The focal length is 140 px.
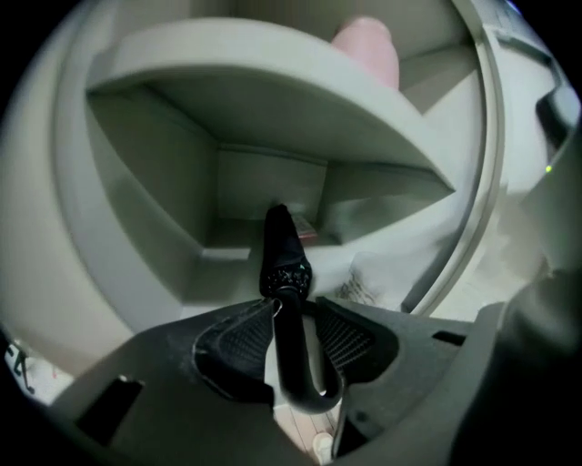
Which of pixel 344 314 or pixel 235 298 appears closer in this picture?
pixel 344 314

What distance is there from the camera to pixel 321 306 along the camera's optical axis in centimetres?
8.9

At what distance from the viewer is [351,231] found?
0.301 meters

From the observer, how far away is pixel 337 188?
32.7cm

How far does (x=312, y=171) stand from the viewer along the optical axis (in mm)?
349

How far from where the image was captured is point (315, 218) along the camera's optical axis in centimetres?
41.9

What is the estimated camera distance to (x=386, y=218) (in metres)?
0.220

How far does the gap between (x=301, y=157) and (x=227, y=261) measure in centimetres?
29.3

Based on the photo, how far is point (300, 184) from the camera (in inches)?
14.16

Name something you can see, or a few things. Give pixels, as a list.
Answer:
- open locker (165, 182)
- black folded umbrella (285, 251)

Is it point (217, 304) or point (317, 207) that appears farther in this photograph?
point (317, 207)

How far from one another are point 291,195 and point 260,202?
0.086 m

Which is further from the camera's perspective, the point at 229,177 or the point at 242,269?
the point at 229,177

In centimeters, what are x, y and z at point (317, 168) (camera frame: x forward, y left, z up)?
(34.8, -7.0, 17.1)

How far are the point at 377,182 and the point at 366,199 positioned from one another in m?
0.043

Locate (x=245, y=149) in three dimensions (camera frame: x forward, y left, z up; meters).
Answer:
(0.282, 0.109, 0.192)

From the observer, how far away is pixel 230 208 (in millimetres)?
340

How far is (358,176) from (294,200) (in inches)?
7.09
